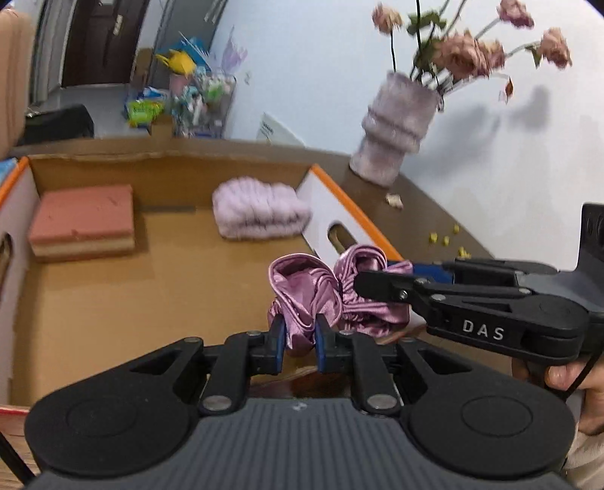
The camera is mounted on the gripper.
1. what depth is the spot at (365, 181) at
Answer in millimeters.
570 mm
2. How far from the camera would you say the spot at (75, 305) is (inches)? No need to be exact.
6 in
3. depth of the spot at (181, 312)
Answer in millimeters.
200 mm
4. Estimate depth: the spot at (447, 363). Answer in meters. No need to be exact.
0.08 m
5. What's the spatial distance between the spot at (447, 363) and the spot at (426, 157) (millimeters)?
737 mm
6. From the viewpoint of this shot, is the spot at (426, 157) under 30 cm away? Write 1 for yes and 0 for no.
0
